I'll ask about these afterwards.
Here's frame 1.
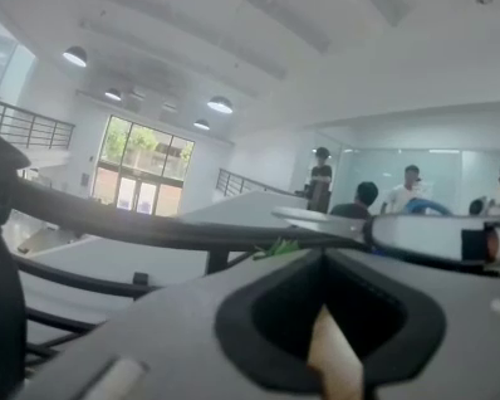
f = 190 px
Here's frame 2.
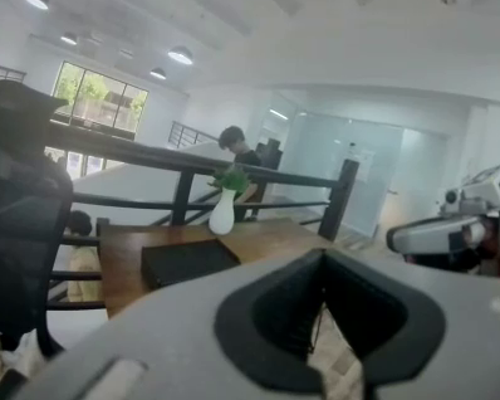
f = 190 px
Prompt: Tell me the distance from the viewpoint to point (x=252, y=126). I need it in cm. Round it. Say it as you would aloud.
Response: three hundred eighty centimetres

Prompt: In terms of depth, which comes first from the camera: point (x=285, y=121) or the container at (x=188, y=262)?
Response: the container at (x=188, y=262)

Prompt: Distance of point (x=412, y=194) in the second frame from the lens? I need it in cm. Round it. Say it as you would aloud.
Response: two hundred seventy-seven centimetres

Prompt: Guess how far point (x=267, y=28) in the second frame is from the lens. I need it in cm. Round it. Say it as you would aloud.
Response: three hundred twelve centimetres

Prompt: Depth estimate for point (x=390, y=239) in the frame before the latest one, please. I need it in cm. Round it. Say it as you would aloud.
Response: ten centimetres

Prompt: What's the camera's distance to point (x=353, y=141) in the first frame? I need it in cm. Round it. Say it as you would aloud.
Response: four hundred two centimetres

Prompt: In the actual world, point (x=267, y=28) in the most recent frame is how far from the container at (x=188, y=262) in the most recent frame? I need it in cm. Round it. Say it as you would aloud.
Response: four hundred sixty-one centimetres

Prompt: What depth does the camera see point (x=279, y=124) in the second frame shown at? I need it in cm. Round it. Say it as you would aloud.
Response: four hundred fifty-three centimetres

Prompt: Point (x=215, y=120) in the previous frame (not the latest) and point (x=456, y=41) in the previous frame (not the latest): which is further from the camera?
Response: point (x=215, y=120) in the previous frame (not the latest)

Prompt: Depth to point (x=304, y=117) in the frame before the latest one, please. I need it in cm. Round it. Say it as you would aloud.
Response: three hundred three centimetres

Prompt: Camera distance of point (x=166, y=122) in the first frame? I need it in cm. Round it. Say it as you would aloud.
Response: six hundred twenty-three centimetres

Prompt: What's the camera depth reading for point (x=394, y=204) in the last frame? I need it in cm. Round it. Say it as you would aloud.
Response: three hundred seven centimetres

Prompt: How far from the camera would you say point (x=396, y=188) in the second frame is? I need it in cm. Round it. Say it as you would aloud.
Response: three hundred three centimetres

